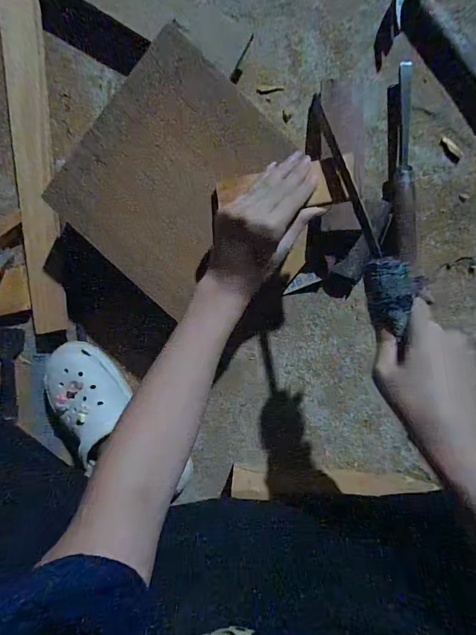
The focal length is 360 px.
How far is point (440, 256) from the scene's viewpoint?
1.546ft

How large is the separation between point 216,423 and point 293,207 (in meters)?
0.323

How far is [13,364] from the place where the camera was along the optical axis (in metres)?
0.526

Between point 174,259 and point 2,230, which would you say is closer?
point 174,259

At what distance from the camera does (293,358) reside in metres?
0.502

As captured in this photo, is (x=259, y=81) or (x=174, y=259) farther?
(x=259, y=81)

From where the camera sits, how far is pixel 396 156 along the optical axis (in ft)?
1.502

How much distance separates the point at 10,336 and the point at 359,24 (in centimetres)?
61.2

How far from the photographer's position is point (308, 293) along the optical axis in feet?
1.599

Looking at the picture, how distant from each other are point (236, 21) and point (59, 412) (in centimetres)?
54.3

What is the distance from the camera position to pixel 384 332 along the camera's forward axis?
0.313 meters

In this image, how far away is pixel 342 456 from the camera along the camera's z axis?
51.3 cm

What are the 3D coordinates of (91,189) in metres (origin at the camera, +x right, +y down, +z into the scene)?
(-0.153, -0.134, 0.378)

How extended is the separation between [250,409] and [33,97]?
490 millimetres

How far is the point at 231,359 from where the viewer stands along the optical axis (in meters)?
0.500

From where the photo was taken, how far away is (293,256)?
1.540ft

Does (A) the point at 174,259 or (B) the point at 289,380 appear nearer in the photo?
(A) the point at 174,259

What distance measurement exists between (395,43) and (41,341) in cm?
59.4

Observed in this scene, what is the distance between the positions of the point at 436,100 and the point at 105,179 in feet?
1.326

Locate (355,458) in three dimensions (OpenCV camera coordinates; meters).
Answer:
(0.165, 0.199, 0.511)

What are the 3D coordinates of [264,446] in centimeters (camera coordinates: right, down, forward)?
(3.8, 18.5, 51.9)
